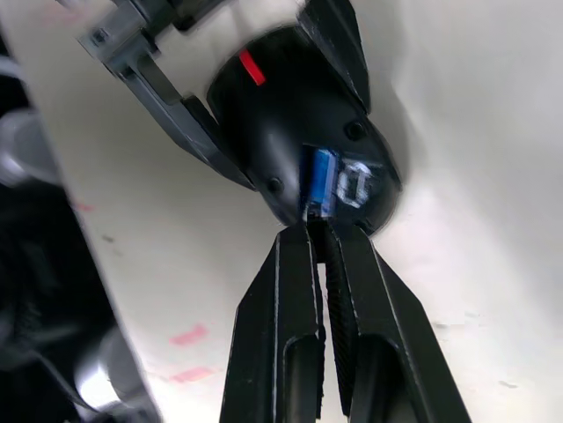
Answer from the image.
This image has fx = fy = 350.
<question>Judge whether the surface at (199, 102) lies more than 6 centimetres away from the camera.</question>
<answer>yes</answer>
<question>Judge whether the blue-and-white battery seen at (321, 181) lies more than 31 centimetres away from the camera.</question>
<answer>no</answer>
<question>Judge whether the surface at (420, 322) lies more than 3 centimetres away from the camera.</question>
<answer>yes</answer>
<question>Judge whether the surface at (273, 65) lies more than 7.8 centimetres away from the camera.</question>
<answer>yes</answer>
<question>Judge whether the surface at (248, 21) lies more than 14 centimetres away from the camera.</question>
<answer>yes</answer>
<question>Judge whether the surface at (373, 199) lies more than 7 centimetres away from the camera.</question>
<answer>yes</answer>
